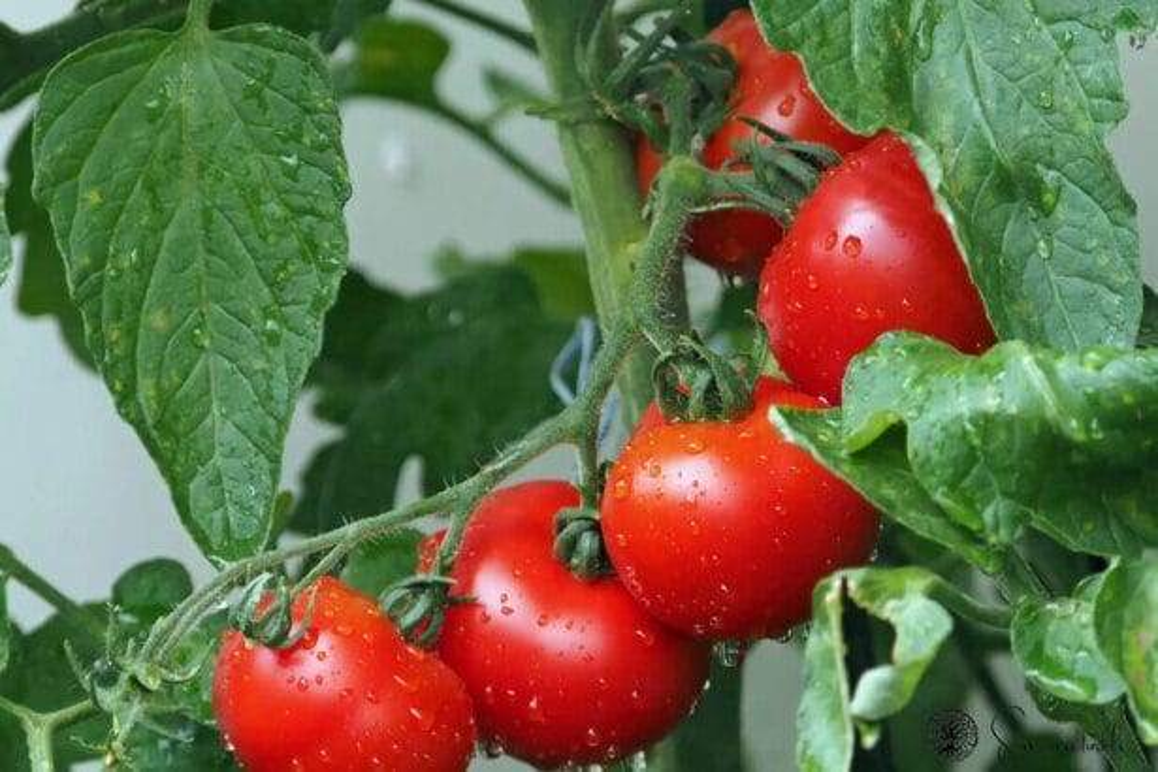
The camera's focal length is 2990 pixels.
### Between the red tomato at (560, 643) and the green leaf at (200, 247), what's the distance (cm)?
about 12.1 centimetres

### Estimate the camera's range to the red tomato at (560, 643). Answer in cm.
about 65.6 centimetres

### If I drew a straight line from the spot at (844, 6) to the spot at (665, 430), how long would it be (cm)?
about 9.7 centimetres

### Based on this photo, what's the distance between the spot at (475, 577) and the spot at (699, 484) (cm)?
about 7.0 centimetres

